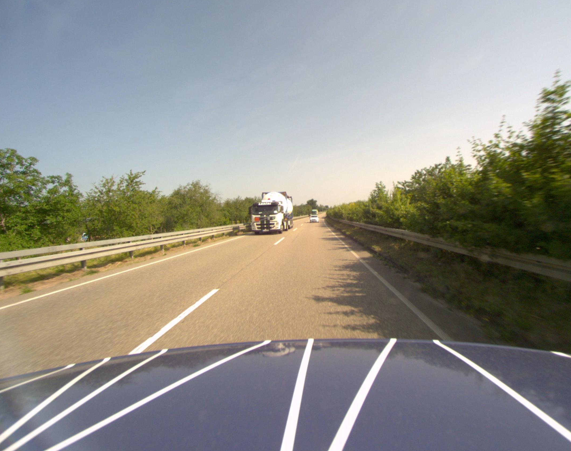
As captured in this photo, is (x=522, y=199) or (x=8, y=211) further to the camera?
(x=8, y=211)

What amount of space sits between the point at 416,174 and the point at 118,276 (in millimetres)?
41259

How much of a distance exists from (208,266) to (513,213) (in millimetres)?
8149

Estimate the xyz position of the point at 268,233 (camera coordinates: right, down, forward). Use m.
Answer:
(-1.39, 0.74, 22.92)

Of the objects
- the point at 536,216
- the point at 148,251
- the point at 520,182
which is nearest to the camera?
the point at 536,216

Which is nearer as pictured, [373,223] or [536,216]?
[536,216]

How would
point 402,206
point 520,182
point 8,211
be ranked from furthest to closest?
point 8,211 → point 402,206 → point 520,182

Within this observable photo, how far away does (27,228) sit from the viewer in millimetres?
30234

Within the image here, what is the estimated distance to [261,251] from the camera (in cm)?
1172

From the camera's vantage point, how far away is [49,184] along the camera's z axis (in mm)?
32769

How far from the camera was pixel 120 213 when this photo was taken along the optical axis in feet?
103

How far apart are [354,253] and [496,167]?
22.0ft

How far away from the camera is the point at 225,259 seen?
1002 cm

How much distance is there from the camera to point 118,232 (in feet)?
98.2

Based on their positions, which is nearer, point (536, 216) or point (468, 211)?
point (536, 216)

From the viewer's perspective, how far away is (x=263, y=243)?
14856 millimetres

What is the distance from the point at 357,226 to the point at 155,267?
42.5 ft

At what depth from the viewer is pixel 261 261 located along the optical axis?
9.24m

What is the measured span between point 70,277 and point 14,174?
103 ft

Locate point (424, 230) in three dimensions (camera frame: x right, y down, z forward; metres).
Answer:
(3.61, 0.13, 5.94)

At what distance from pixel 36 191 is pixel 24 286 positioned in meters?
34.2

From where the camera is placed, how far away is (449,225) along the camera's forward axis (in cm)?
527

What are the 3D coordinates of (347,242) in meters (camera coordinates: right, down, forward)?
(3.72, 0.98, 13.93)
